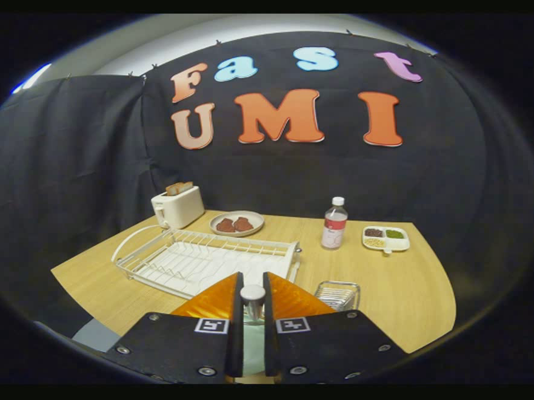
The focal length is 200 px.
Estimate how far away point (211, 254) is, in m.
0.54
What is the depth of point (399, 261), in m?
0.40
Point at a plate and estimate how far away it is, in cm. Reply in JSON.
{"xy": [254, 218], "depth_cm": 73.3}
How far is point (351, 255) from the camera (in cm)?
48.2
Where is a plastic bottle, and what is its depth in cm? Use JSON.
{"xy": [337, 216], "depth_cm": 46.1}
